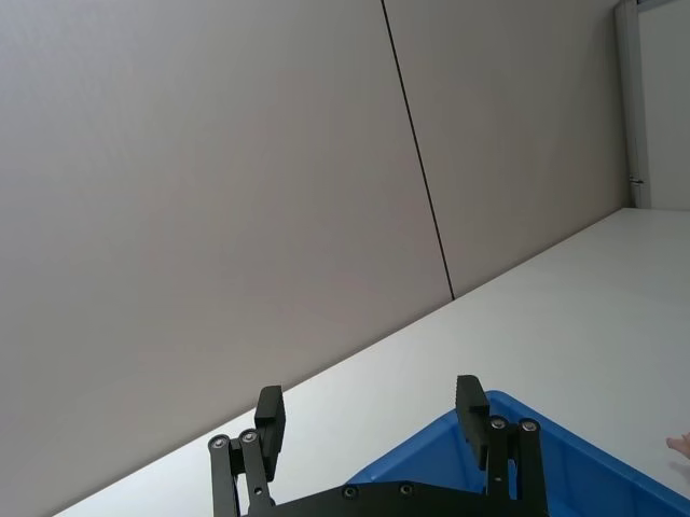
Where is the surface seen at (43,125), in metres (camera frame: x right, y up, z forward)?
(-0.284, 0.119, 0.394)

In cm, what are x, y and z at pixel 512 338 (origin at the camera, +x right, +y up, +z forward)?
(20.0, -10.5, 51.1)

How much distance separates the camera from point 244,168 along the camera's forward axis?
482 mm

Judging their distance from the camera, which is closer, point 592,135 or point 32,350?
point 32,350

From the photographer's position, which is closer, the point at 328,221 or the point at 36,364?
the point at 36,364

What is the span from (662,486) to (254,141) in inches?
17.83

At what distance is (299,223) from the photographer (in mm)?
522

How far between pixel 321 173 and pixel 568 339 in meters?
0.348

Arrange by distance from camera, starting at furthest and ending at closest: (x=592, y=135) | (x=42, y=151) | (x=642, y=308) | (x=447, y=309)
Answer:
(x=592, y=135)
(x=447, y=309)
(x=642, y=308)
(x=42, y=151)

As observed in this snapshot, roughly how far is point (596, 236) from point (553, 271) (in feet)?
0.473

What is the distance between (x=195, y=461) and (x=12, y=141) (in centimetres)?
35.9

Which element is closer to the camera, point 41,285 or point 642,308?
point 41,285

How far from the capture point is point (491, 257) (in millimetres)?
675

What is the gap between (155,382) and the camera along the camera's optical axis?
468mm

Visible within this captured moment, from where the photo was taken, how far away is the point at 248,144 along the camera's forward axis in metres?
0.481

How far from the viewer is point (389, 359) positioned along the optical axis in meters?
0.537

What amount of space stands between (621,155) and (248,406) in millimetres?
760

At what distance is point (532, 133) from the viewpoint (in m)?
0.667

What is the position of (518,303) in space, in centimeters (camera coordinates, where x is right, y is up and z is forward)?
(23.6, -7.0, 58.3)

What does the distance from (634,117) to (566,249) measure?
0.827 ft

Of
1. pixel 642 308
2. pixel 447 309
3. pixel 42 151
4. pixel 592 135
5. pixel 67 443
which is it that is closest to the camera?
pixel 42 151

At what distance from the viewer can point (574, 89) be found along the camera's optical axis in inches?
27.07

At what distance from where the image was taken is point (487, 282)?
67.9 cm
